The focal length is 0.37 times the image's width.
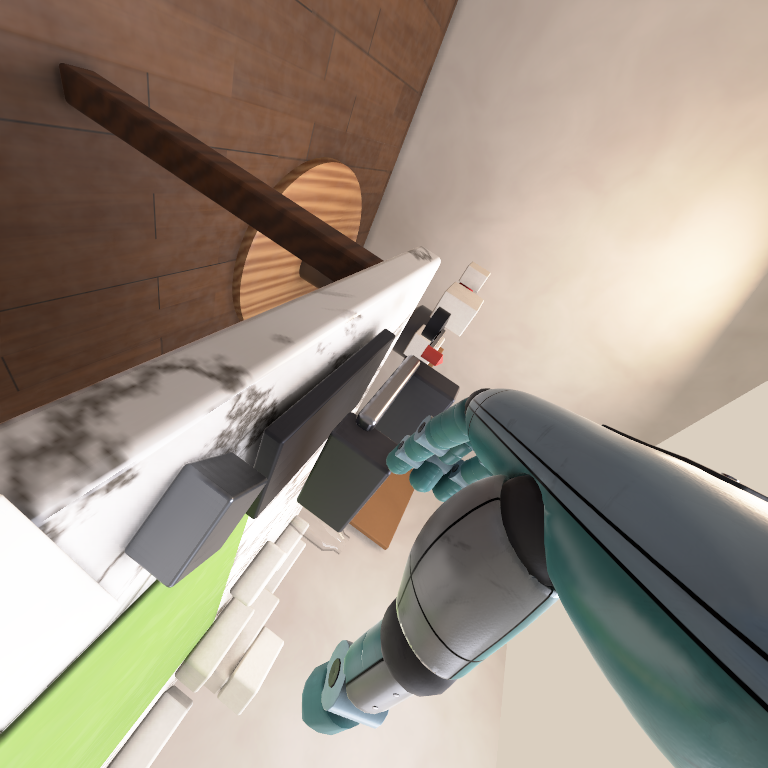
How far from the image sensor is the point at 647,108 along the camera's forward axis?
1.340m

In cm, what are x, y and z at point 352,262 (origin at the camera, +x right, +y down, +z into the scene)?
(-5.0, -19.1, 49.3)

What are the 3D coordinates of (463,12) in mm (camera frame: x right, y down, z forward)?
(362, -1691, 1425)

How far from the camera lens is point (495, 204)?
1724mm

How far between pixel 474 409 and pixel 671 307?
2131 mm

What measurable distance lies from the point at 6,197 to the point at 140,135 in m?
0.298

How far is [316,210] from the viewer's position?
1352mm

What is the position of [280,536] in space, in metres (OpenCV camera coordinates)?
(-0.336, 0.495, 1.016)

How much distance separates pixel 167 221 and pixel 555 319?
1.917 metres

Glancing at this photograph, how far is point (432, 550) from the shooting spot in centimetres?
8.6

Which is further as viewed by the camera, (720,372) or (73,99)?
(720,372)

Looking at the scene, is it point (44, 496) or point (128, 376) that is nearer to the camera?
point (44, 496)

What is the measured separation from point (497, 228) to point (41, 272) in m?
1.881

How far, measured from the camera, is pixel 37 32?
1.658 feet

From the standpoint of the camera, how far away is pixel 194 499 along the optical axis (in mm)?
172

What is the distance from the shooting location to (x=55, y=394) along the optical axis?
0.891m

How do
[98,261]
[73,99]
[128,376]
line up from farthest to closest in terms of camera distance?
[98,261] > [73,99] > [128,376]

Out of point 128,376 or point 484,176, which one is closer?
point 128,376

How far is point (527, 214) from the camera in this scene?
168.8cm

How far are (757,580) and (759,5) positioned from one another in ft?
7.143

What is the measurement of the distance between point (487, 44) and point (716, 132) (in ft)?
3.447

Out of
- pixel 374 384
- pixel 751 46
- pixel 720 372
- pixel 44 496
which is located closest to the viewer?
pixel 44 496

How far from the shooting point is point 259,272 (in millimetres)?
1270
